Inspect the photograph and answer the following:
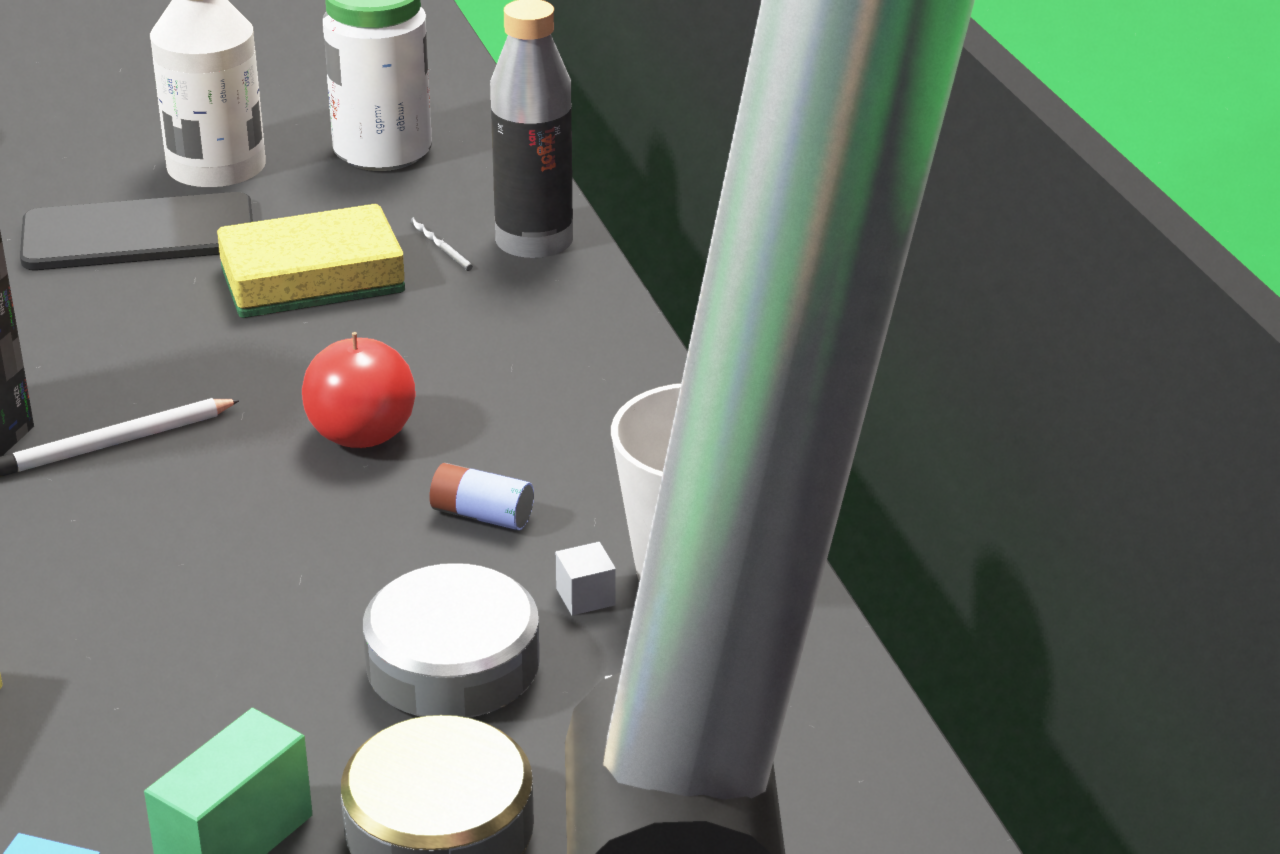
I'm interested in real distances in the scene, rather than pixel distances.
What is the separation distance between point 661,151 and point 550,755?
2.401 ft

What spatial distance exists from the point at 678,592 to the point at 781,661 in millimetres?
49

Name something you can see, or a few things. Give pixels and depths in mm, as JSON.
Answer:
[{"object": "battery", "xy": [481, 496], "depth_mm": 1217}, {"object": "bottle", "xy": [531, 136], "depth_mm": 1419}]

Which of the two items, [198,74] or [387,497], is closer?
[387,497]

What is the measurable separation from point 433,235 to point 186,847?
22.82 inches

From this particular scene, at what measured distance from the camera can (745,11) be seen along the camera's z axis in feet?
4.890

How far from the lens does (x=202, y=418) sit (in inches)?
51.48

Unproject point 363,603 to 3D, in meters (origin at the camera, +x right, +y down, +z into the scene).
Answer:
(-0.141, 0.090, 1.175)

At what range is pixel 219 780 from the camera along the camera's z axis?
994mm

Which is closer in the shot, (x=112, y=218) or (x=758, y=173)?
(x=758, y=173)

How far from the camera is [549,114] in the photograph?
1414 mm

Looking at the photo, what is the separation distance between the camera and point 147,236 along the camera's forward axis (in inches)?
57.90

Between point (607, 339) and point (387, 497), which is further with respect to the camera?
point (607, 339)

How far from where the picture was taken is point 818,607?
117.5 cm

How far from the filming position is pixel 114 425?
1.289 metres

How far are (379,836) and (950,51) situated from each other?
457mm

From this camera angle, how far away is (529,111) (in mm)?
1409

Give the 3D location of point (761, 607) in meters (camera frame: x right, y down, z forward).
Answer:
(0.043, 0.064, 0.816)
